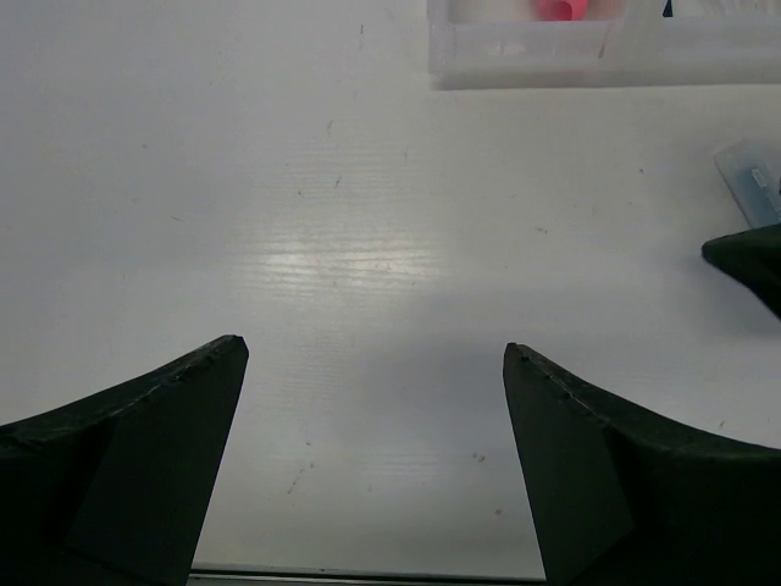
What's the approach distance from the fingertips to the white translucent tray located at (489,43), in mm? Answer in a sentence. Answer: The approach depth from the fingertips to the white translucent tray located at (489,43) is about 214 mm.
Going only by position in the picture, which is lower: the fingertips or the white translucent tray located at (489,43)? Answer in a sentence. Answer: The fingertips are lower in the picture.
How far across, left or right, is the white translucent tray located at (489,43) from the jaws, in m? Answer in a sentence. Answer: The lateral offset of the white translucent tray located at (489,43) from the gripper fingertips is 0.063 m right.
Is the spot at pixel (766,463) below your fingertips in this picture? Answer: Yes.
